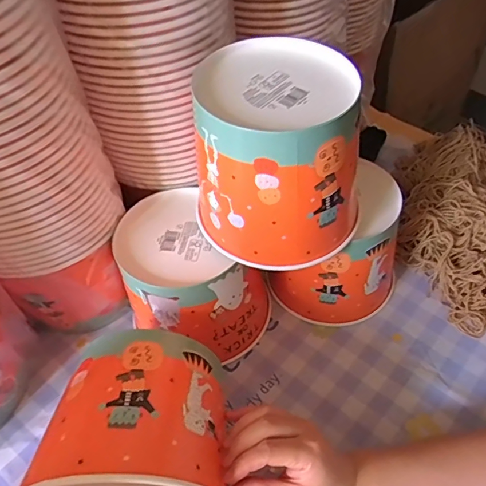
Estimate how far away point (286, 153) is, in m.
0.326
